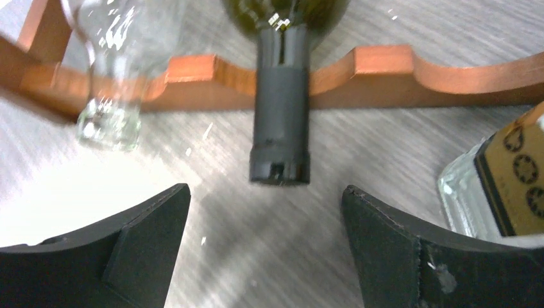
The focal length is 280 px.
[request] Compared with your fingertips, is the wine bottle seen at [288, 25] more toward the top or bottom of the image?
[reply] top
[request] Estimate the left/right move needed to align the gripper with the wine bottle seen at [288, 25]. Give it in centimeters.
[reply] right by 1.3 centimeters
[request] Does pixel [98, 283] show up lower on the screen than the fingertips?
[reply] yes
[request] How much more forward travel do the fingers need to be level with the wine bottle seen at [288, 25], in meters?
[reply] ~0.053 meters
